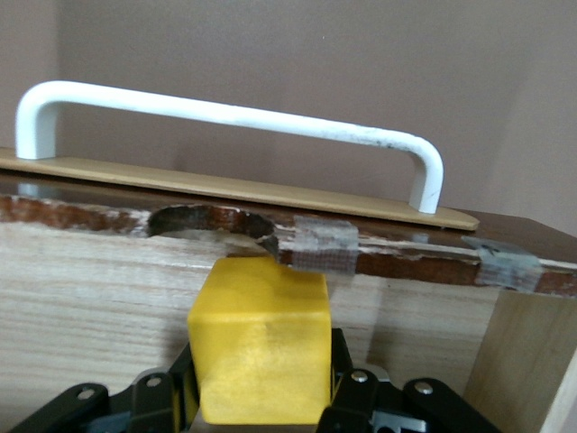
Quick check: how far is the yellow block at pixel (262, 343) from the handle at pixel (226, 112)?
8.3 centimetres.
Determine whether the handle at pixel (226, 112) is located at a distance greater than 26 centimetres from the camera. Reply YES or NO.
NO.
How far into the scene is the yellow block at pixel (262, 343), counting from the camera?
11.7 centimetres.
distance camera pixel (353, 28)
25.6 centimetres.
